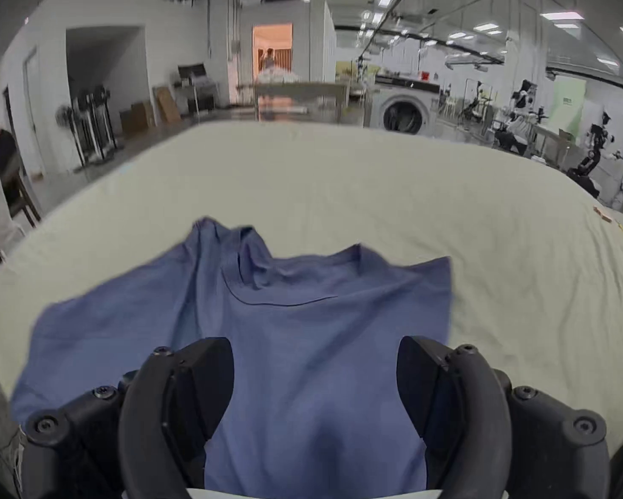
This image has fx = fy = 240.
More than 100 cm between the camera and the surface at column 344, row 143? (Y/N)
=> N
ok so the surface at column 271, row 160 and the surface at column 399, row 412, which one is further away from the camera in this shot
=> surface at column 271, row 160
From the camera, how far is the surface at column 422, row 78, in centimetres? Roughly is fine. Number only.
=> 160
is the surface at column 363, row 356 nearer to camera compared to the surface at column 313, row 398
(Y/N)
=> N
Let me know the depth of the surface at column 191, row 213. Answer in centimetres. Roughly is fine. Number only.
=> 37
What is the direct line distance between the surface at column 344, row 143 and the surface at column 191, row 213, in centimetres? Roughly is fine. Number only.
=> 54
